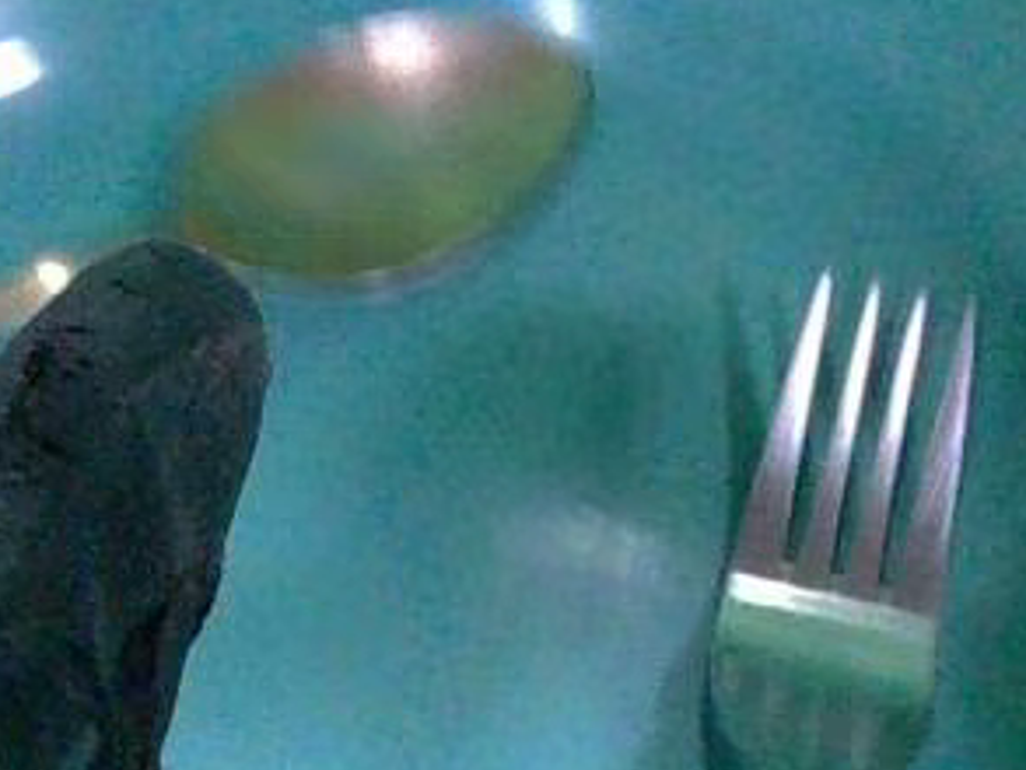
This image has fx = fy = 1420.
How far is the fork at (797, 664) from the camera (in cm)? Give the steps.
True size ≈ 2.1 cm
Edge pixels: (711, 650), (932, 687)
Size in the image = √((932 - 711)² + (687 - 650)²) = 224 px
Depth = focal length · true size / size in the image = 1420 · 2.1 / 224 = 13.3 cm
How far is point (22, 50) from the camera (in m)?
0.182
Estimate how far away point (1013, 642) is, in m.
0.138
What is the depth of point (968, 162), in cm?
17.3
